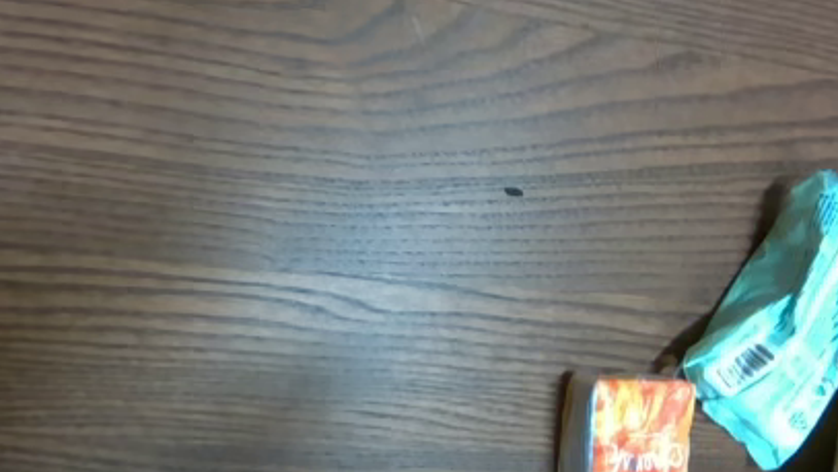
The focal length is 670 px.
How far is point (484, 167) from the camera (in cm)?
29.0
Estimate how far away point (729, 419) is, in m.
0.309
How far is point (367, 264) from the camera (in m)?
0.279
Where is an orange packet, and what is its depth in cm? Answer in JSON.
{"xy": [622, 460], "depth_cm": 27.8}
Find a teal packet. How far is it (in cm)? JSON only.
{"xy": [818, 287], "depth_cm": 29.0}
